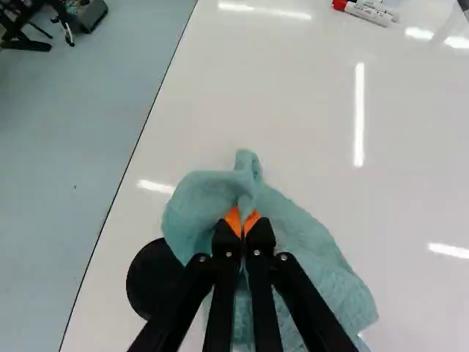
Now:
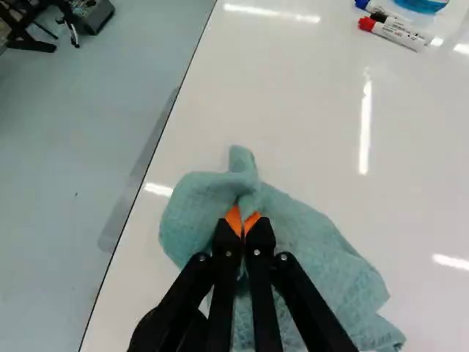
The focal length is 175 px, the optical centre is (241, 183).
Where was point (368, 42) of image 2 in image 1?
[340, 20]
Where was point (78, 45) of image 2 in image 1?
[72, 44]
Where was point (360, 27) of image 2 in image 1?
[333, 7]
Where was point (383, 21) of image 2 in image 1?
[355, 1]
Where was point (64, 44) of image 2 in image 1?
[59, 43]
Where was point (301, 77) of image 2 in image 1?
[279, 50]
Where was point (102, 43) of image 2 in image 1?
[97, 41]
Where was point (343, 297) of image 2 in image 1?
[309, 219]
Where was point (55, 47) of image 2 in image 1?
[50, 46]
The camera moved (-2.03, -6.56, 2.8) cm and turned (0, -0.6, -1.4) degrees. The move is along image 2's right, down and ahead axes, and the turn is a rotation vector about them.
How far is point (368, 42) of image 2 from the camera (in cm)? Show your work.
Same point in image 1: (340, 20)
Lens distortion: too large to triangulate
Depth by eye ≈ 31.0 cm
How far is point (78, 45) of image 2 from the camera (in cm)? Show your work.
Same point in image 1: (72, 44)
Lens distortion: too large to triangulate
Depth by eye ≈ 140.5 cm
